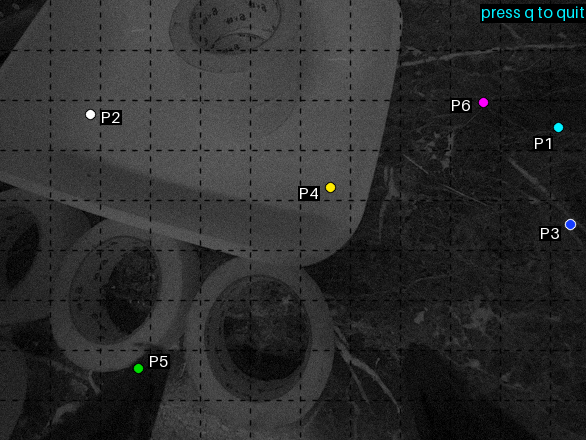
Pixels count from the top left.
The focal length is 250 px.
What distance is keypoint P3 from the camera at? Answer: About 8.6 inches.
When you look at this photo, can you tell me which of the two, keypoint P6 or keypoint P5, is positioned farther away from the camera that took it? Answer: Keypoint P6.
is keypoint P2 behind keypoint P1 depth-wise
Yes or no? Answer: Yes.
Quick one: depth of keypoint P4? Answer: About 9.6 inches.
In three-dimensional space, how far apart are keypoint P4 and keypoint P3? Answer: About 8.2 inches.
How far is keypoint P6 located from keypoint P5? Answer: About 13.5 inches.
